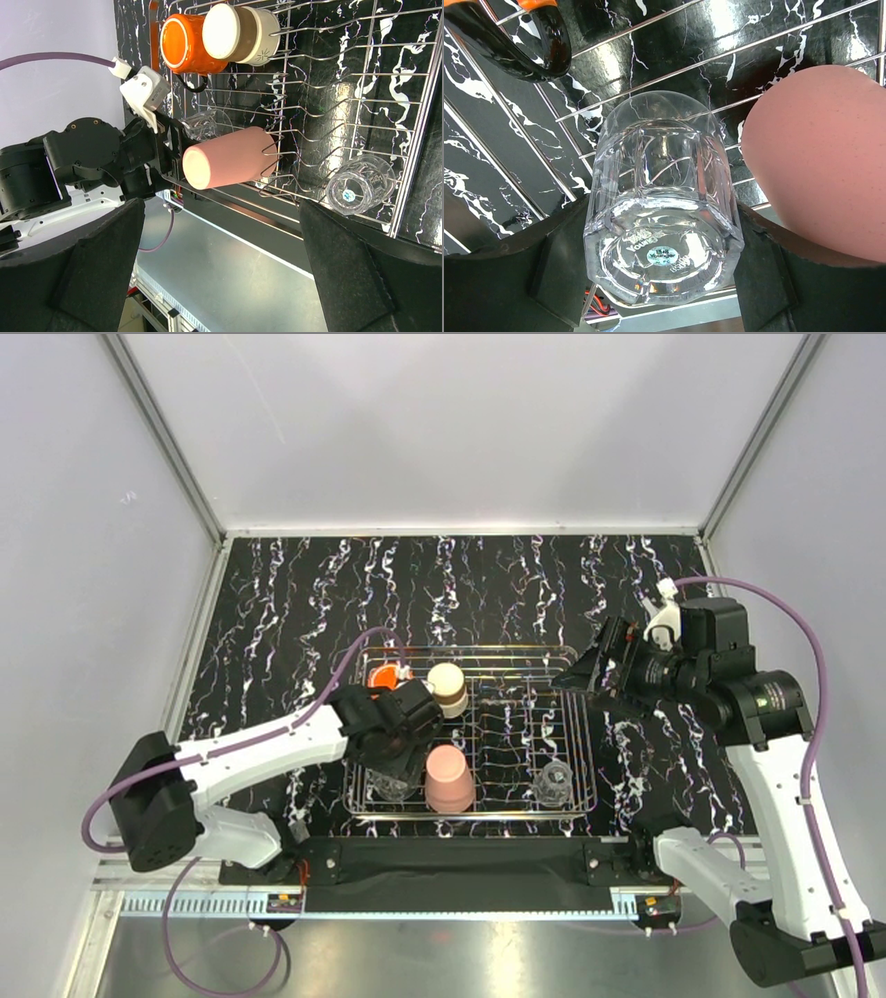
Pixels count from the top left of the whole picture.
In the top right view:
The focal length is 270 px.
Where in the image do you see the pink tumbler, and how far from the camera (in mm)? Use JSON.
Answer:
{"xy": [817, 159], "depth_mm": 107}

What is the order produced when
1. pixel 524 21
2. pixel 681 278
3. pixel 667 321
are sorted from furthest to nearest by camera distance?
pixel 667 321 > pixel 524 21 > pixel 681 278

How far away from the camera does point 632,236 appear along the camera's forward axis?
0.325 feet

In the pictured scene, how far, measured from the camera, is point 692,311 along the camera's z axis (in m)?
0.333

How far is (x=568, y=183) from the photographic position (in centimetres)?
23.3

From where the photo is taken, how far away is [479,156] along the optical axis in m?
0.218

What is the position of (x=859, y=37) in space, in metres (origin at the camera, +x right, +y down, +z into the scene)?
(0.122, -0.083, 0.168)

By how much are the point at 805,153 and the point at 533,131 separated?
0.612ft

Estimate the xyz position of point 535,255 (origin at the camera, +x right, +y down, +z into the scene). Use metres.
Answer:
(-0.031, 0.021, 0.065)

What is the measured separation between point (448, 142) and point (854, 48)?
0.303 meters

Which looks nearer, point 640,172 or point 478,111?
point 640,172

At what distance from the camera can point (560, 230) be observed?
0.091 m

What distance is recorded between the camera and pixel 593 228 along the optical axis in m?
0.095

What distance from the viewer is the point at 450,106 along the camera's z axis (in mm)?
196

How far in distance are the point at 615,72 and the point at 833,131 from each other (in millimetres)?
135

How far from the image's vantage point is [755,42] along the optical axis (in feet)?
0.560

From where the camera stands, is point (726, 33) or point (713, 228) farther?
point (726, 33)

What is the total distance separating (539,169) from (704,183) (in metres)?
0.171
